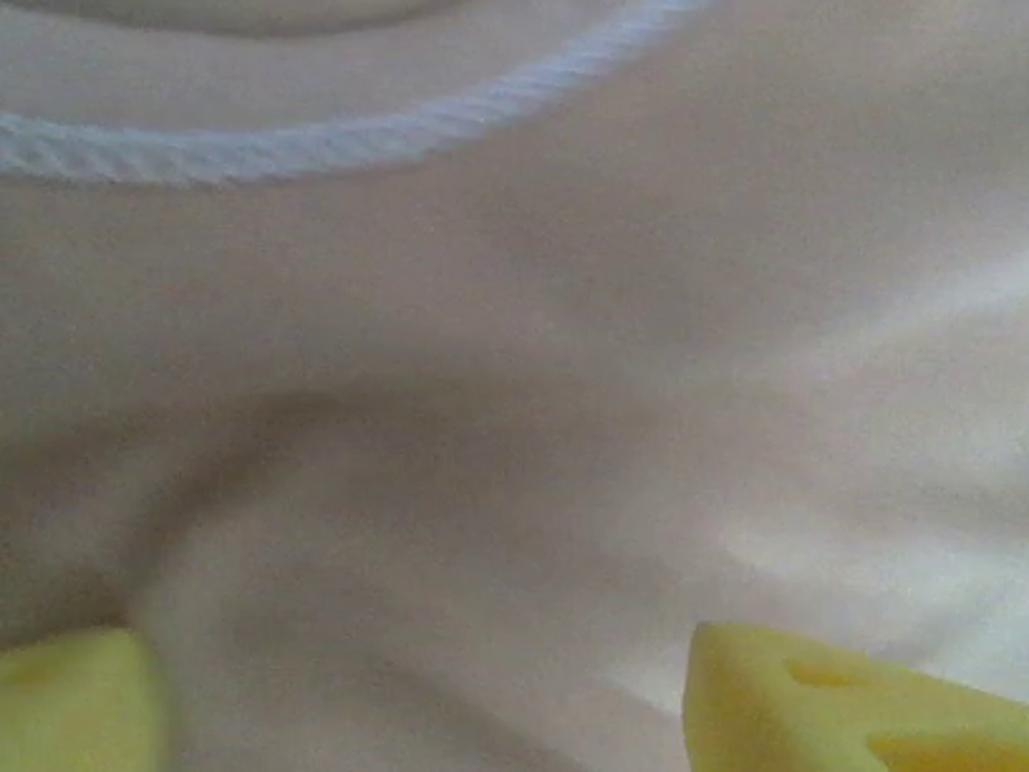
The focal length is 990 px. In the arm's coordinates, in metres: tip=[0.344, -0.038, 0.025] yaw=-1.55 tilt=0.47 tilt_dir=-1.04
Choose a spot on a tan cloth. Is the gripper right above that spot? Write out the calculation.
Tan cloth: at (790, 331)
Spot straight below the gripper: (373, 631)
Gap right in the picture ~ 0.052 m
Gap up in the picture ~ 0.027 m
Picture right, in the arm's axes = (cos(yaw), sin(yaw)) = (cos(-1.55), sin(-1.55)) = (0.021, -1.000)
Picture up, in the arm's axes = (-sin(yaw), cos(yaw)) = (1.000, 0.021)
Move = gap right * picture right + gap up * picture up = 0.052 * (0.021, -1.000) + 0.027 * (1.000, 0.021) = (0.028, -0.051) m
Goal = tip + move = (0.344, -0.038) + (0.028, -0.051) = (0.372, -0.089) m
Distance to move = sqrt(0.028**2 + (-0.051)**2) = 0.058 m
Lined up (within 0.02 m)? 0.058 >= 0.02, so no
